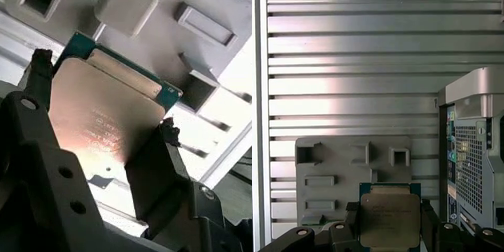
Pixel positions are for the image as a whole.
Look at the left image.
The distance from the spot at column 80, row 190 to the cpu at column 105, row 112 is 64 mm.
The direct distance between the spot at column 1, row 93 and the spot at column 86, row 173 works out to 54 mm.
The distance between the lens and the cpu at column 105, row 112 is 142 mm.
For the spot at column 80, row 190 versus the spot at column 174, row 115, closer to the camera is the spot at column 80, row 190.
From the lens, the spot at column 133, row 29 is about 240 mm away.
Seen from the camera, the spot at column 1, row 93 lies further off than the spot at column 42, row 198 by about 39 mm.
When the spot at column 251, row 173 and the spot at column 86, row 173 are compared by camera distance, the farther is the spot at column 251, row 173.
